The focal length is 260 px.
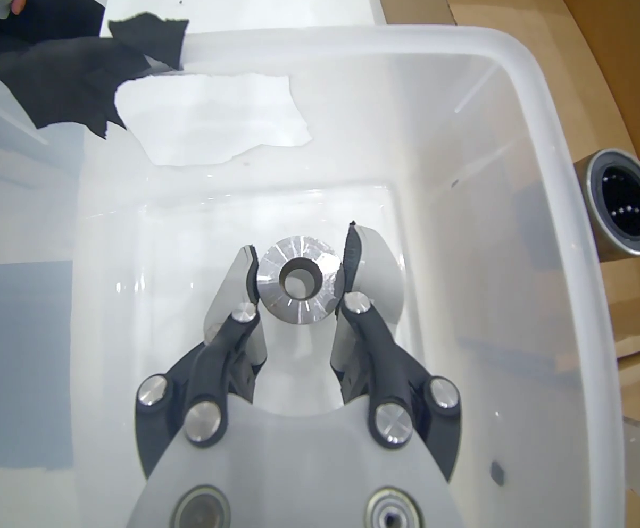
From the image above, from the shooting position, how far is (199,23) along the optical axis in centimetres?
18.1

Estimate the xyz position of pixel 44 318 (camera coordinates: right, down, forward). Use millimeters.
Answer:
(-167, 34, 141)

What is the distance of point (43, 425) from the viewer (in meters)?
0.136

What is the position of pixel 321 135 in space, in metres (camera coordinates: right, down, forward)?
(0.000, -0.061, 0.117)

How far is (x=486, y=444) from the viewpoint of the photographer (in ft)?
0.366

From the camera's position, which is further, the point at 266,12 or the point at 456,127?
the point at 266,12

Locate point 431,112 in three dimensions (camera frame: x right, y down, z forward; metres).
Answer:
(0.048, -0.066, 0.106)

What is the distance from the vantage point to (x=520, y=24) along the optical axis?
196 mm

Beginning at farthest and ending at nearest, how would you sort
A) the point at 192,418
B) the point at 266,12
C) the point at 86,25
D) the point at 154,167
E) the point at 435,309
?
the point at 86,25
the point at 266,12
the point at 435,309
the point at 154,167
the point at 192,418

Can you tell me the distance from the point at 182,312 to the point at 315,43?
0.152 metres

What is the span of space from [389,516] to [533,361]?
0.231ft

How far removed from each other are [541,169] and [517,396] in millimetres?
79

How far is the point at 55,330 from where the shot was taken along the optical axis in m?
0.142

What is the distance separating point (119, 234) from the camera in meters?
0.153

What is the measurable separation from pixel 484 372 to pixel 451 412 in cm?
5.6

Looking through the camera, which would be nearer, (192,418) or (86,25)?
(192,418)

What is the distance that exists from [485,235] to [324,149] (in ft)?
0.276

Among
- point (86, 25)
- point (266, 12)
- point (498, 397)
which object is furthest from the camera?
point (86, 25)

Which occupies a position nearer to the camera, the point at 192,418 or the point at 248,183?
the point at 192,418

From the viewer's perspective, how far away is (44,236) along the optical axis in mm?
143

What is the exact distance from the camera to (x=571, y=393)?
0.072 metres

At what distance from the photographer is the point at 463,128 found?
0.102 m

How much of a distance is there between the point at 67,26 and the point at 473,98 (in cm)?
54.3
